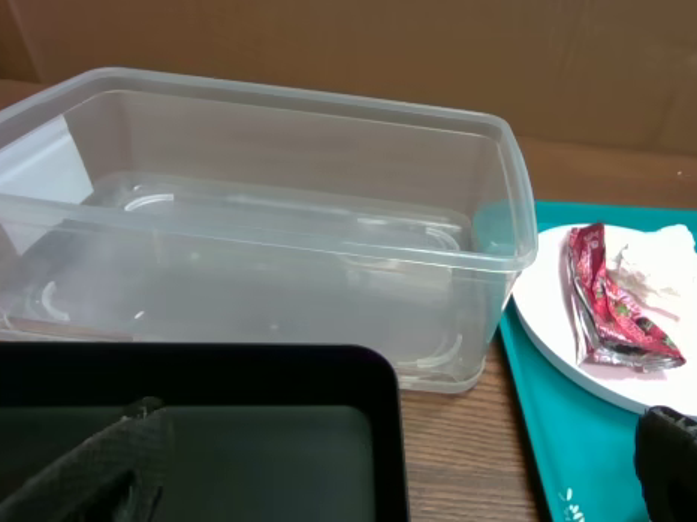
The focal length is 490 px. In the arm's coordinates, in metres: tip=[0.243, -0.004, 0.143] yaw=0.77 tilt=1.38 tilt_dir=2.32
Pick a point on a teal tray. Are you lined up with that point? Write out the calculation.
Teal tray: at (579, 427)
Where the gripper would land if lowered straight down: below the image
Gap right in the image ≈ 0.118 m
Gap up in the image ≈ 0.107 m
Image right, in the arm's axes = (cos(yaw), sin(yaw)) = (cos(0.77), sin(0.77)) = (0.718, 0.696)
Image up, in the arm's axes = (-sin(yaw), cos(yaw)) = (-0.696, 0.718)
Move = gap right · image right + gap up · image up = 0.118 · (0.718, 0.696) + 0.107 · (-0.696, 0.718) = (0.010, 0.159) m
Target = tip + move = (0.243, -0.004) + (0.010, 0.159) = (0.253, 0.155) m
Length of the move = √(0.010² + 0.159²) = 0.159 m
Lined up (within 0.02 m)? 0.159 ≥ 0.02, so no
